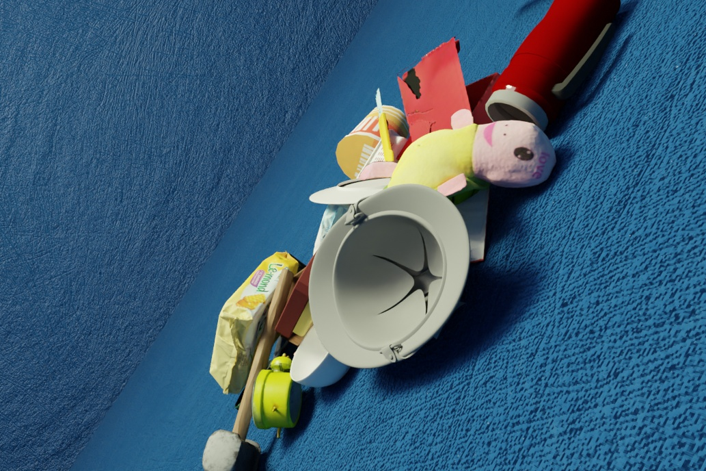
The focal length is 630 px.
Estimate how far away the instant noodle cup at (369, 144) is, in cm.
120.4
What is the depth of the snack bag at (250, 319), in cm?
107.2
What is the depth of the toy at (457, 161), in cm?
74.3
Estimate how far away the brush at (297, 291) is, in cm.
87.8
